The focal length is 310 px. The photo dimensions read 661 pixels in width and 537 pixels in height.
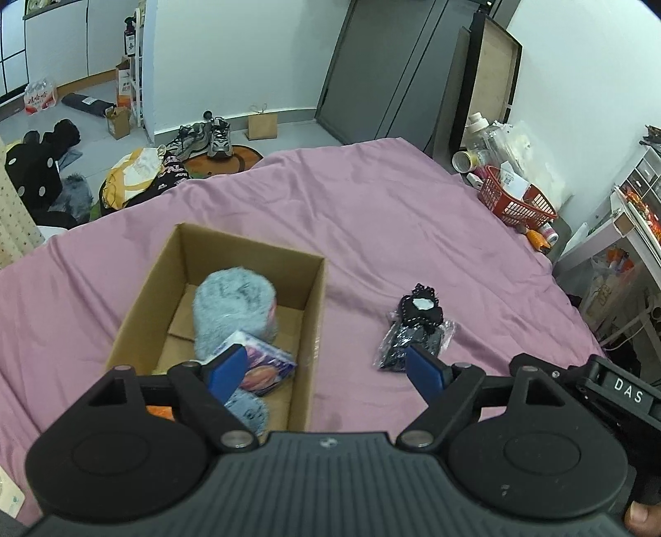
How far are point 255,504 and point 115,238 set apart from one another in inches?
15.87

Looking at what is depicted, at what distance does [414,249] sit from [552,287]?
32.3cm

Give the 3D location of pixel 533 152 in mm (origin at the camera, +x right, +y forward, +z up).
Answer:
(664, 765, 395)

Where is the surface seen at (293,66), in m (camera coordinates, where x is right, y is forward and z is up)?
(-0.161, 1.226, 1.004)

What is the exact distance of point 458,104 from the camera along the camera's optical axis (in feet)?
2.147

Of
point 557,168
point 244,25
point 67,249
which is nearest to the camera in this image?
point 67,249

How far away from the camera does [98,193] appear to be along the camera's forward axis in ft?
2.761

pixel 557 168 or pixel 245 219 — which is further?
pixel 557 168

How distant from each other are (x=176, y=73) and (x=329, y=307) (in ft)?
3.850

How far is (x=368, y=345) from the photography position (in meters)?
0.338

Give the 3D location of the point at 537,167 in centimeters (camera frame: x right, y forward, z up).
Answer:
(64.2, 73.7, 32.9)

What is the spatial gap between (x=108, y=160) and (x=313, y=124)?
1.078m

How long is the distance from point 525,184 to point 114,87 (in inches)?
90.10

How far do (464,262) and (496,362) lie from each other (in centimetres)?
17.7

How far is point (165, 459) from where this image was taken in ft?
0.158

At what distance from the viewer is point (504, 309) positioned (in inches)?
16.45

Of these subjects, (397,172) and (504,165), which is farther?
(504,165)

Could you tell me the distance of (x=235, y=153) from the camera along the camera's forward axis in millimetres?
1205

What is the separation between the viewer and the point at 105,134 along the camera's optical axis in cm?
108.5

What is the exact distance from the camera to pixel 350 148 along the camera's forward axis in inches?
22.71

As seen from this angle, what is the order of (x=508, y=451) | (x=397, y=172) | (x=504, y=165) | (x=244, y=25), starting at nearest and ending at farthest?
(x=508, y=451) < (x=397, y=172) < (x=504, y=165) < (x=244, y=25)

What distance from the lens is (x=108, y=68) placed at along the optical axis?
4.485 feet

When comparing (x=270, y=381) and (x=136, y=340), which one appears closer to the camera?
(x=136, y=340)
